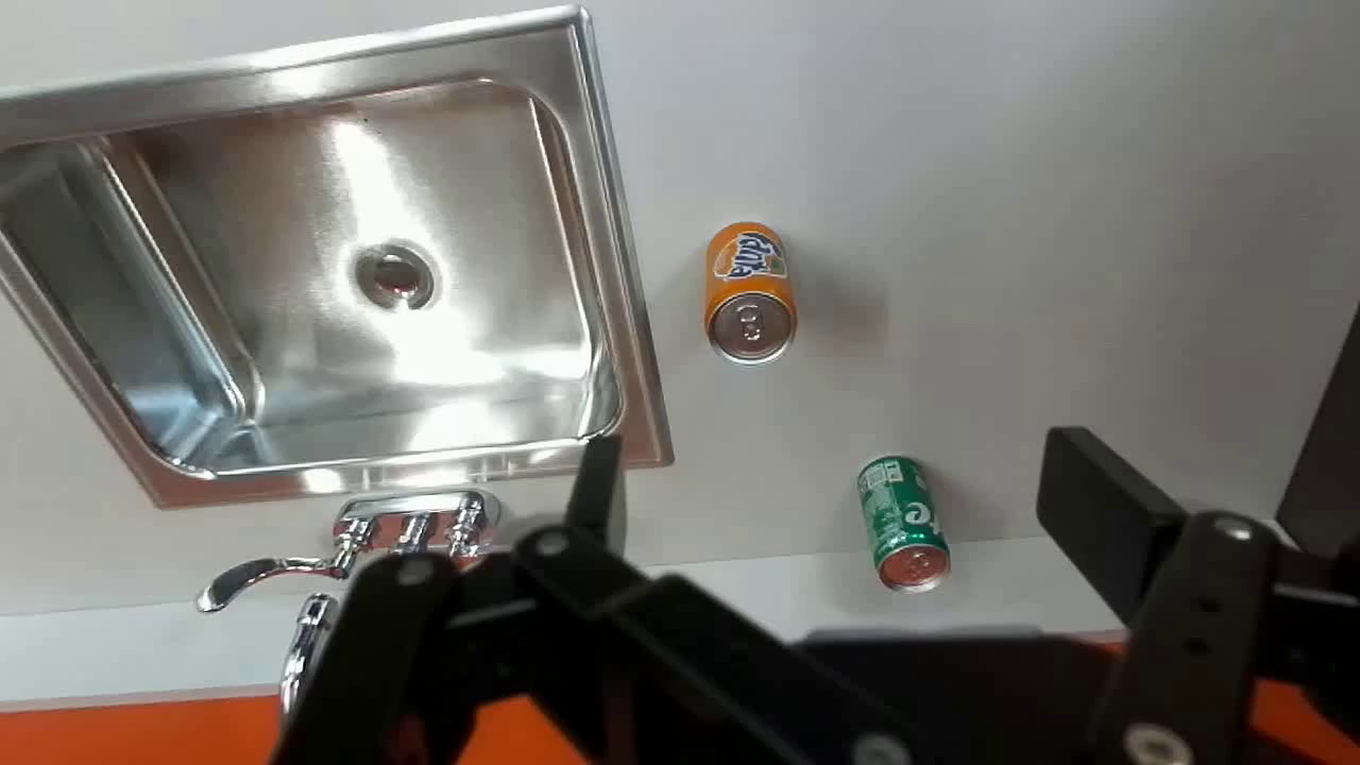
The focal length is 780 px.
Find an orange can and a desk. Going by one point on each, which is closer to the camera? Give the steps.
Orange can: at (750, 293), depth ≈ 47.7 cm
Desk: at (1009, 266), depth ≈ 55.8 cm
Depths: 47.7 < 55.8
Answer: orange can
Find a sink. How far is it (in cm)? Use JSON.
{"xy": [478, 235], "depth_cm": 66.7}
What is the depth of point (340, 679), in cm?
8.9
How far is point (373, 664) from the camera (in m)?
0.09
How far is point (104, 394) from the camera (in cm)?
65.4
